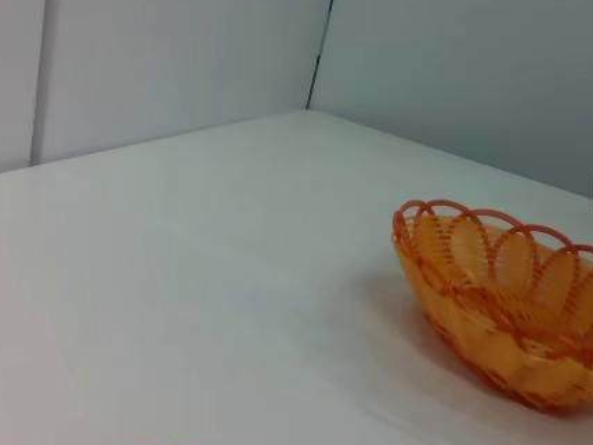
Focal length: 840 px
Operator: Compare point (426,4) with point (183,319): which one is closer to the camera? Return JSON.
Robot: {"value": "point (183,319)"}
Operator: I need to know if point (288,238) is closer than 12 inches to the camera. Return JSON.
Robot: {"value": false}
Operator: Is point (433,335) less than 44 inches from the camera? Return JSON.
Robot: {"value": true}
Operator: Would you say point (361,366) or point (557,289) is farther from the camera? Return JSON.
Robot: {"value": "point (557,289)"}
